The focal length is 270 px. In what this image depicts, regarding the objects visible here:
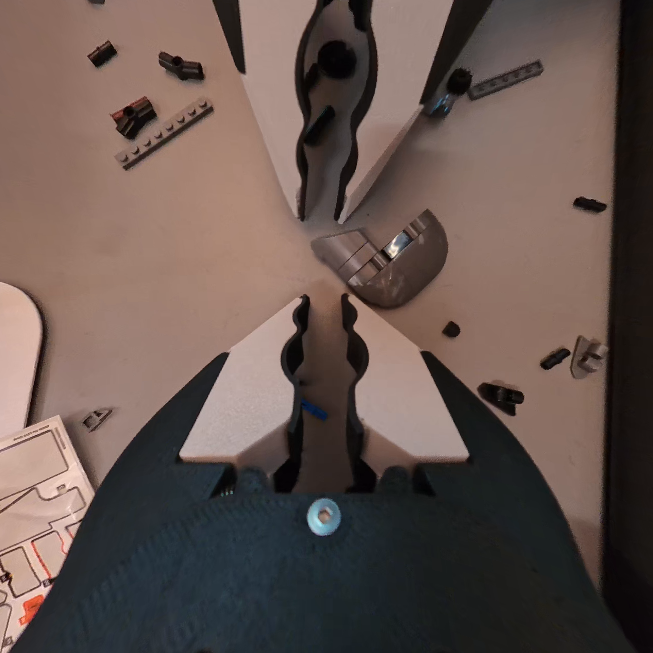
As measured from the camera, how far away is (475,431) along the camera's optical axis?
0.07 metres

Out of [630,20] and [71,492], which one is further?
[630,20]

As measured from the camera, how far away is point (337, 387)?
158 mm

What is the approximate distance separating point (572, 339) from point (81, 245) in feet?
0.96

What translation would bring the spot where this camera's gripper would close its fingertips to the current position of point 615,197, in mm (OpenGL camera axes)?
(177, 64, -16)

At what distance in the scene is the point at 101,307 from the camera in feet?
0.52

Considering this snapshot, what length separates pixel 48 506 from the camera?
5.68 inches

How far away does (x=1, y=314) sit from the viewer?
153 millimetres

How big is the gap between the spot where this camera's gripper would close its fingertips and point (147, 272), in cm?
10.6

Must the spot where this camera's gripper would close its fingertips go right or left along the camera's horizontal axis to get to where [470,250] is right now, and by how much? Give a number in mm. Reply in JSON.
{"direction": "right", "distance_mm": 87}

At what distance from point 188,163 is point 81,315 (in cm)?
10.9

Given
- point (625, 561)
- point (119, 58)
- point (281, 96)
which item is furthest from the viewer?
point (119, 58)

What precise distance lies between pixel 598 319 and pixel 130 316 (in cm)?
27.5

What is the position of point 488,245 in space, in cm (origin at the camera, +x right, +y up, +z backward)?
(9.8, 4.9, -16.5)

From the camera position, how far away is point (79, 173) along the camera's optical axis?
0.16 meters

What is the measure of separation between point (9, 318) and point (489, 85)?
1.029 ft

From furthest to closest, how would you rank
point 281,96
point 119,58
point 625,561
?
point 119,58 > point 625,561 > point 281,96

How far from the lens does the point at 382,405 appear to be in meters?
0.07

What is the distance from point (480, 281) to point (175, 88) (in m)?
0.22

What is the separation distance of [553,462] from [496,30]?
0.875 feet

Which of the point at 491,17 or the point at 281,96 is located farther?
the point at 491,17

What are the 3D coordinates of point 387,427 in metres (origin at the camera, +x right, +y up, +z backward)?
(0.015, -0.025, -0.069)

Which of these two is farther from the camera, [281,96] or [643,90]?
[643,90]

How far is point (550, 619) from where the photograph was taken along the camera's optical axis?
0.04 meters

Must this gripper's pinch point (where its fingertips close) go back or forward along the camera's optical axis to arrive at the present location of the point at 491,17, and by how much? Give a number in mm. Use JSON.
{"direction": "forward", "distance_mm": 22}

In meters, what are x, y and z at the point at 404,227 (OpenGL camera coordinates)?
(0.047, 0.060, -0.165)

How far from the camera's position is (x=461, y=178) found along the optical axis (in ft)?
0.55
